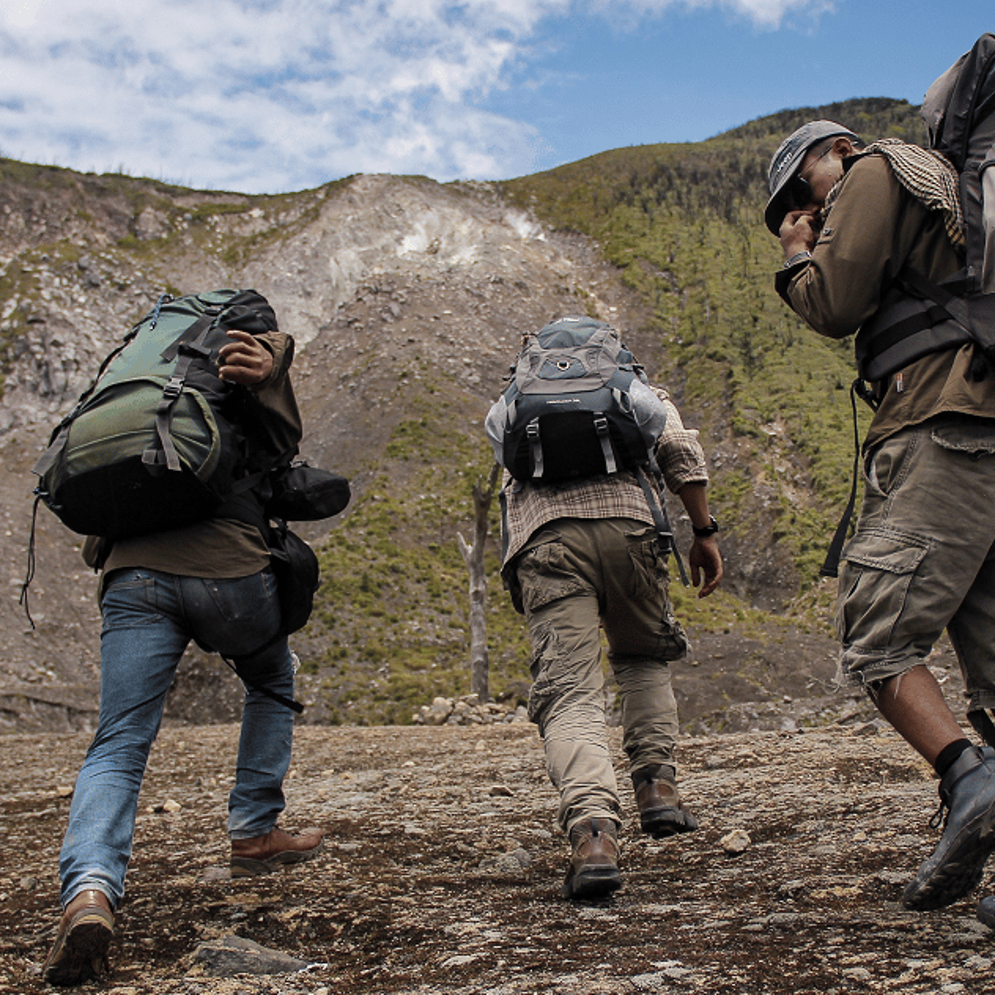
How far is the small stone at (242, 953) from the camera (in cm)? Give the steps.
Edge pixels: (194, 963), (299, 959)
Physical span ≈ 29.0 cm
Span in the image = √((299 − 194)² + (963 − 959)²) = 105 px
Focal length ≈ 950 px
Distance from the camera = focal length × physical span / span in the image = 950 × 29.0 / 105 = 262.4 cm
